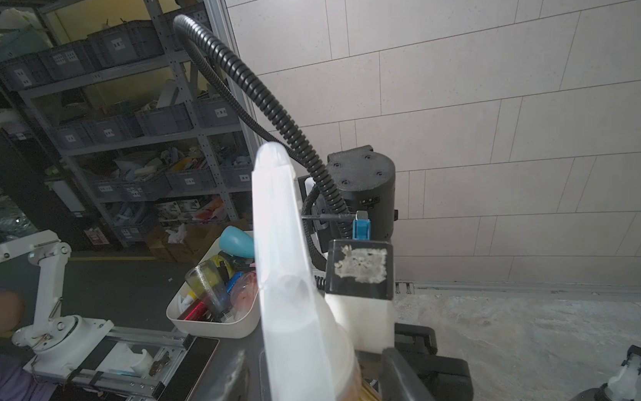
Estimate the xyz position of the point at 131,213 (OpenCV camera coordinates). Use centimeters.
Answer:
(-195.2, 12.6, 261.6)

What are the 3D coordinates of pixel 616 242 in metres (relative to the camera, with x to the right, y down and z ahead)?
(0.706, 0.095, 0.632)

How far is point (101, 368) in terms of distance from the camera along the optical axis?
25.85 inches

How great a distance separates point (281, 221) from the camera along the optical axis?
7.4 cm

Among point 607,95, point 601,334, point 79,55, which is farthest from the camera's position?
point 79,55

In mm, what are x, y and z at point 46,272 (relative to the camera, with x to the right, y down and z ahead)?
(-763, 187, 691)

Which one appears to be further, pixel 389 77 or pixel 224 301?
pixel 224 301

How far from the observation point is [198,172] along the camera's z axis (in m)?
2.113

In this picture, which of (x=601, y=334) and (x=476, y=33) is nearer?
(x=476, y=33)

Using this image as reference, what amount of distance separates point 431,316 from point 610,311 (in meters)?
0.382

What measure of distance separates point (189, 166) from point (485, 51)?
2221 millimetres

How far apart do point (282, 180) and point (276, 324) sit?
0.131 ft

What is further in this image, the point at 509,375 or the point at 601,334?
the point at 601,334

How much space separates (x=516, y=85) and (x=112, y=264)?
3253 millimetres

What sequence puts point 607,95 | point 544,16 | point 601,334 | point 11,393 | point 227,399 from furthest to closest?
point 11,393 → point 601,334 → point 607,95 → point 544,16 → point 227,399

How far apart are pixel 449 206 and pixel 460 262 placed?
184 mm

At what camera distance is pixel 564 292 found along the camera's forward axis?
656 mm

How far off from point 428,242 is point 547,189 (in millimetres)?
284

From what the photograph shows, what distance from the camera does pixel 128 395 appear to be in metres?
0.591

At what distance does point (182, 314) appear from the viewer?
2.273 feet

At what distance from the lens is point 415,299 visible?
691mm

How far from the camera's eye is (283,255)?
0.069 meters

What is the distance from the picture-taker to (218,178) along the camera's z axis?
206.0cm
